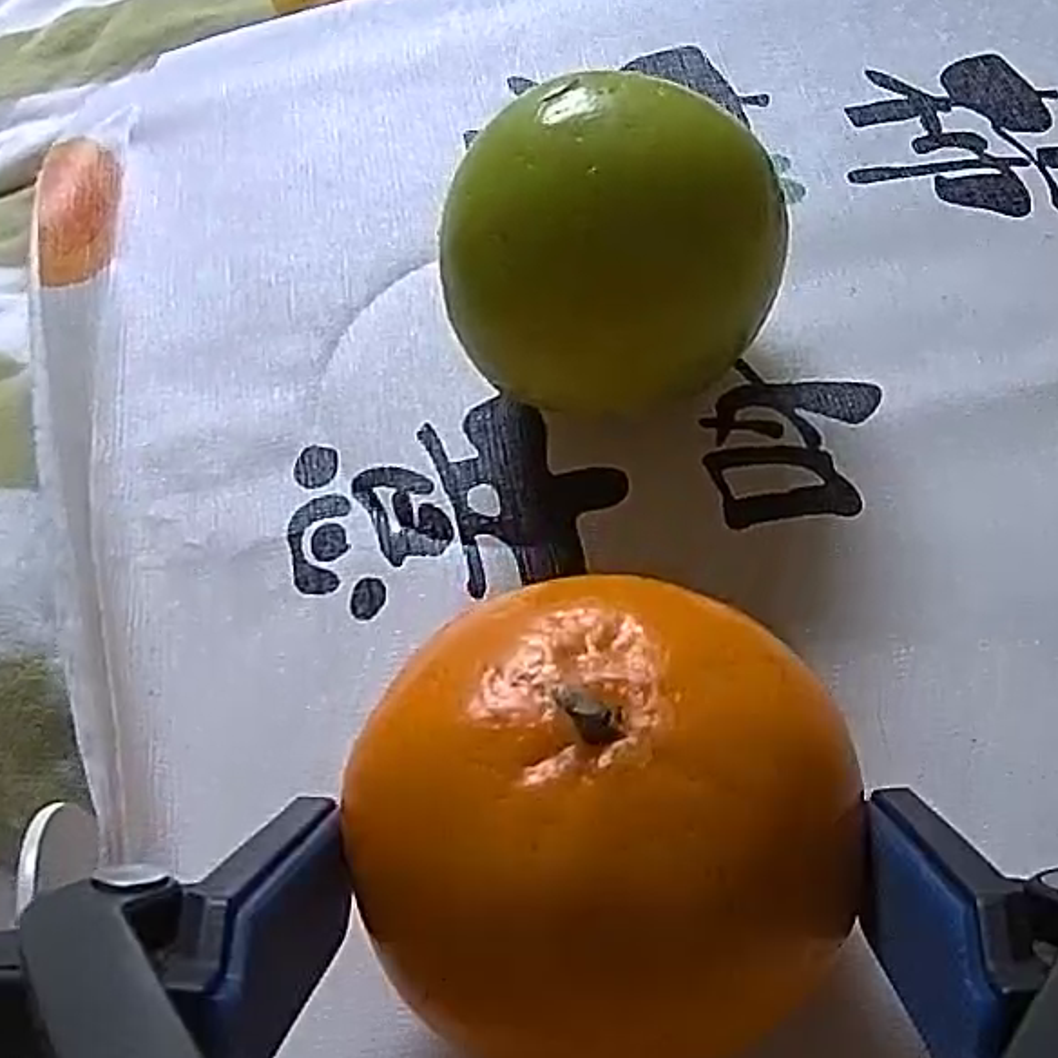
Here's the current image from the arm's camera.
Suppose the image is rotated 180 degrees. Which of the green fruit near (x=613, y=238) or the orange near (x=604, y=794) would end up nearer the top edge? The orange.
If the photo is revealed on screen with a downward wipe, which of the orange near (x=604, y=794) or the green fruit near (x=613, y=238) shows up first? The green fruit.
